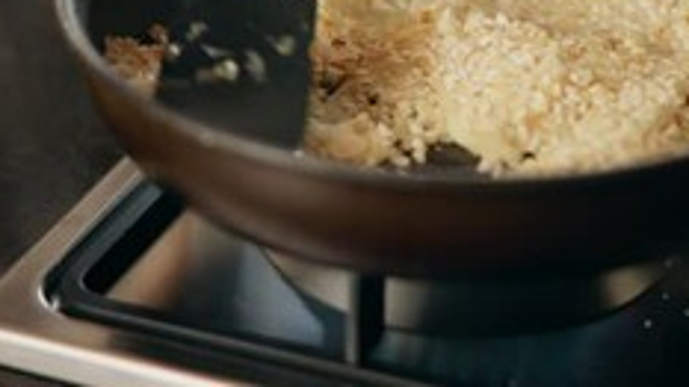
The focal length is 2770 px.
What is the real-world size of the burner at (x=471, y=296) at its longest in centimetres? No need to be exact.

Approx. 13cm.

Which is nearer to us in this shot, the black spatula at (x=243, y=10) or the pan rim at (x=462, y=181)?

The pan rim.

